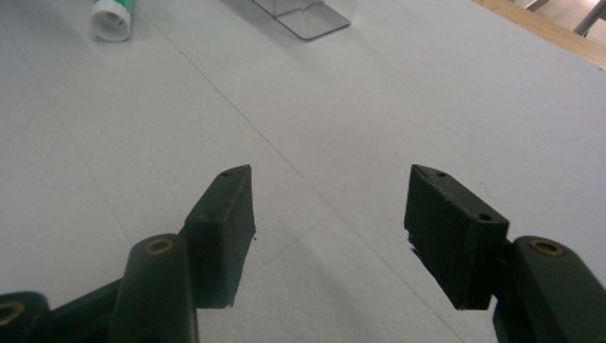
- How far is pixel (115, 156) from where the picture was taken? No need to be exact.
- 18 centimeters
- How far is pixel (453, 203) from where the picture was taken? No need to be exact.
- 8 centimeters
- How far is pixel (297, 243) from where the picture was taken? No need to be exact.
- 16 centimeters
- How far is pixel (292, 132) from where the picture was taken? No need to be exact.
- 20 centimeters
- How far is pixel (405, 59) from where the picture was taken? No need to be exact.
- 26 centimeters
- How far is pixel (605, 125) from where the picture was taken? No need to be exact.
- 24 centimeters
